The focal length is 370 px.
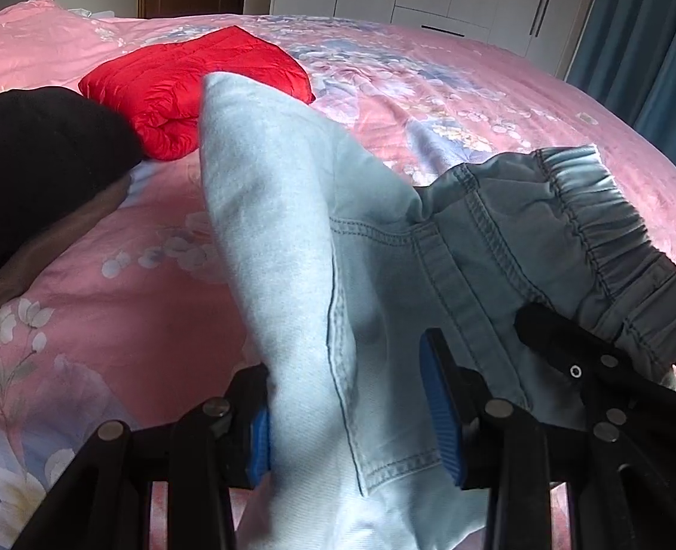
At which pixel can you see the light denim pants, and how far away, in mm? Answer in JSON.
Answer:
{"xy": [305, 274], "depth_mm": 102}

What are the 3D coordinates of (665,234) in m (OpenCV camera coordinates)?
(0.490, -0.048, 0.384)

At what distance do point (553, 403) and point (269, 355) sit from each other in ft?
0.322

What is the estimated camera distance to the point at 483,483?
0.064 metres

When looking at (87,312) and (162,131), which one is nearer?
(87,312)

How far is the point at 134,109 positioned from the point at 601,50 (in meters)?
2.928

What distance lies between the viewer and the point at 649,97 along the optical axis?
1409 millimetres

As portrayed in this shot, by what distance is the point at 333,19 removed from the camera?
3.365 ft

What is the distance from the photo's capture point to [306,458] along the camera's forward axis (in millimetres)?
85

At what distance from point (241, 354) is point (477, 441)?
16.8 centimetres

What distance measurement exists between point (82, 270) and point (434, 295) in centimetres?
25.2

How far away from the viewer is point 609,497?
4.5cm

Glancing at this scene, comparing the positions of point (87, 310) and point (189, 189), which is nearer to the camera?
point (87, 310)

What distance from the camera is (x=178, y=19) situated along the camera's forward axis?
35.45 inches

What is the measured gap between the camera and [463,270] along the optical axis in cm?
14.5

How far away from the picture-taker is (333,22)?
98.8 centimetres

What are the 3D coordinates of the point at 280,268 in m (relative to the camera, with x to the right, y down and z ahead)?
(-0.016, -0.002, 0.099)

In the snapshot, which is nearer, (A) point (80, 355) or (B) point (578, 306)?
(B) point (578, 306)
